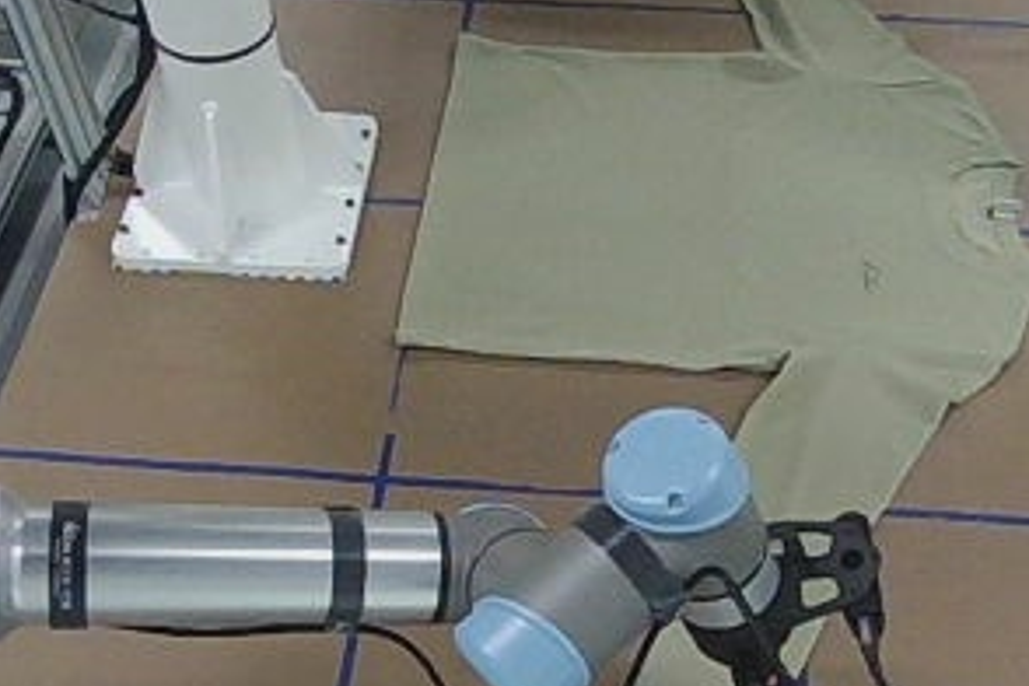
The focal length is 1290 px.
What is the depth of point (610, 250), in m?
1.442
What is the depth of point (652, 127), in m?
1.557
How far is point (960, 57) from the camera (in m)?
1.642
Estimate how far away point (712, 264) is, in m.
1.424
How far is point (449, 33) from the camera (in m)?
1.676
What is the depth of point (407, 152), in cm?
153.0
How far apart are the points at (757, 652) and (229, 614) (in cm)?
33.6
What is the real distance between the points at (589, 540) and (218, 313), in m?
0.801
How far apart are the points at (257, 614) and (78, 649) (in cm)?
42.9
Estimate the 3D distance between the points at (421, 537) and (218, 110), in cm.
70.1
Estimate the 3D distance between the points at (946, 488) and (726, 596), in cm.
55.9
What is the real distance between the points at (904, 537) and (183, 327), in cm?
77.1
